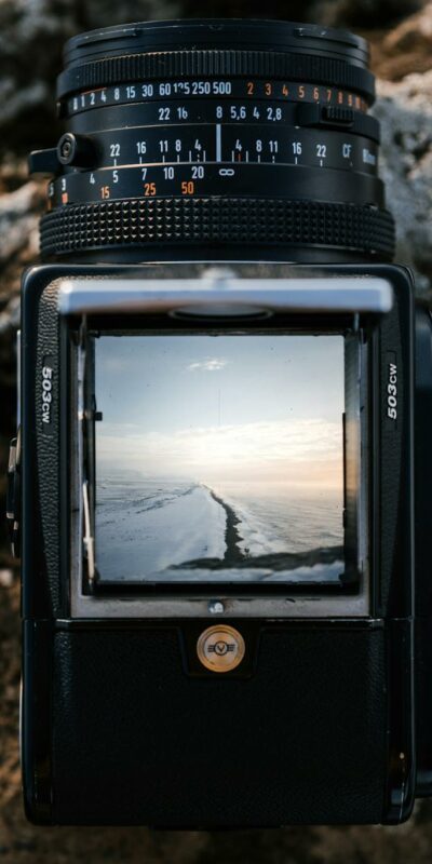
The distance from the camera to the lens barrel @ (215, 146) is 52.5 cm.
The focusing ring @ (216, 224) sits 52.4 cm from the camera.
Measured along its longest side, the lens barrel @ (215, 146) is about 7.6 cm.
